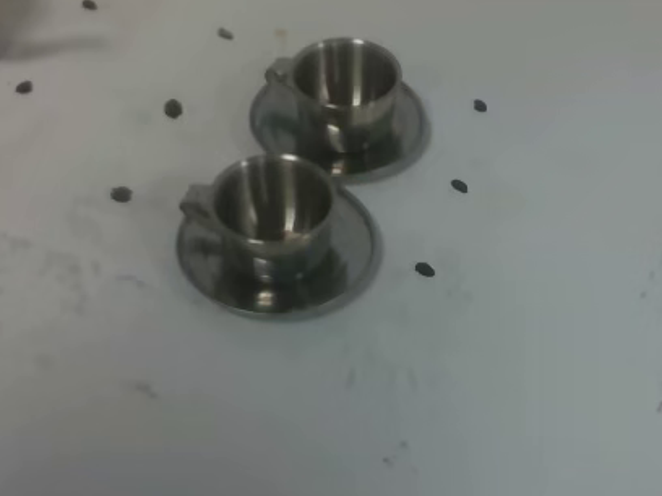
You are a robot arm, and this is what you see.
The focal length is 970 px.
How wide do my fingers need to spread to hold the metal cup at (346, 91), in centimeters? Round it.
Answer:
roughly 6 centimeters
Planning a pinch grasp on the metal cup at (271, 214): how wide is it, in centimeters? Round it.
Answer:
roughly 6 centimeters
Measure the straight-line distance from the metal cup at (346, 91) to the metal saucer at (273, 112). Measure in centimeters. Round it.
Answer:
roughly 4 centimeters
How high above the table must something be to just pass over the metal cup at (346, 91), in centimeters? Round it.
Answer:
roughly 4 centimeters
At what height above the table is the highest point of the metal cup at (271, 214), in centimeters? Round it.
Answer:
roughly 4 centimeters
